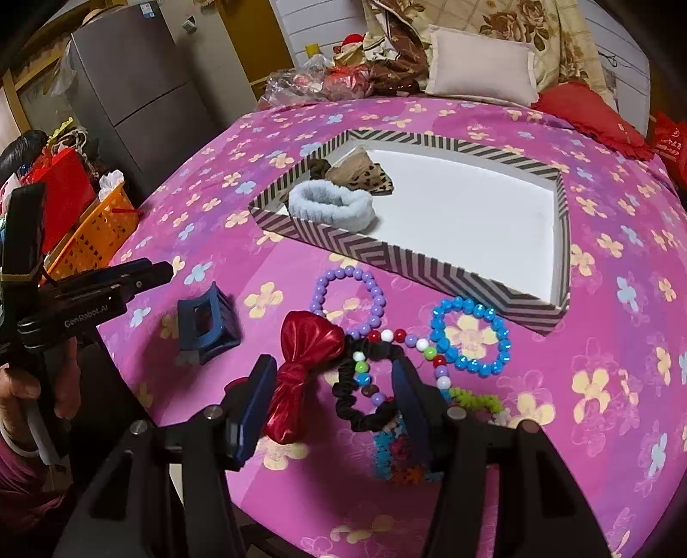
Between the red bow near <305, 365> and the fluffy blue scrunchie near <331, 208>, which is nearer the lens?
the red bow
Along the viewing direction, how far away is the spot at <267, 513>?
about 12.9 centimeters
Relative to the camera, is the striped tray near <412, 258> nearer than the spot at <165, 155>?
yes
Determine whether the spot at <436, 302> or the black scrunchie near <365, 386> is closer to the camera.
the black scrunchie near <365, 386>
depth of the spot at <211, 137>
about 122.5 centimeters
How far apart are the striped tray near <412, 258> and the black scrunchie near <365, 386> in real space, point to point?
about 9.7 centimeters
Now find how far the fluffy blue scrunchie near <331, 208> is from the red bow near <305, 365>.
about 13.8 centimeters
Is the spot at <213, 488> farther from the camera than the spot at <277, 500>, or is it the other way around?
the spot at <277, 500>
